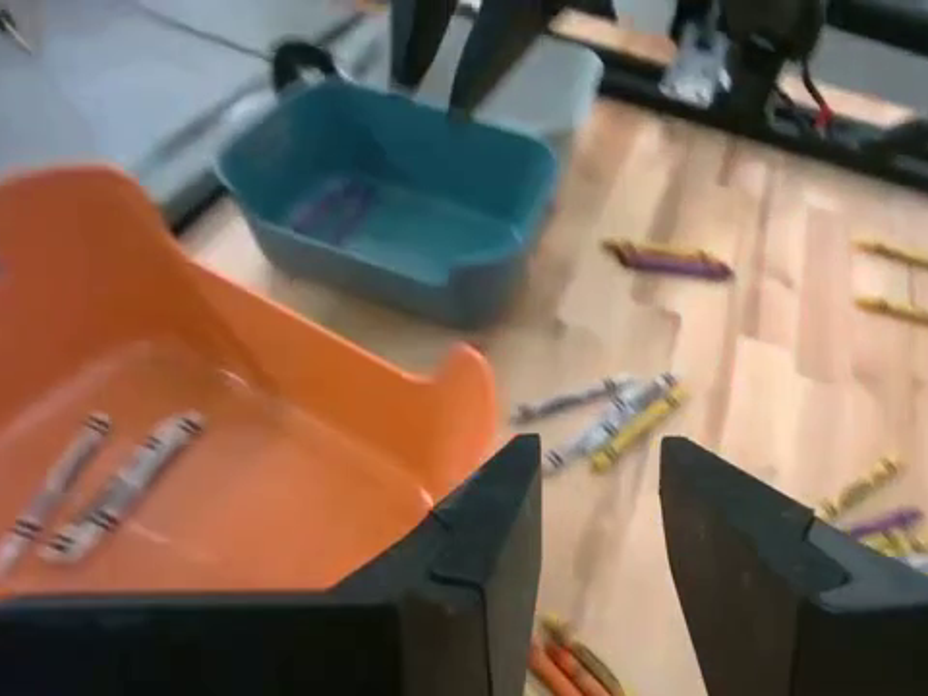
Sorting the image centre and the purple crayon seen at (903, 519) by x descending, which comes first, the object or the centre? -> the object
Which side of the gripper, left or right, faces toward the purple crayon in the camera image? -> right
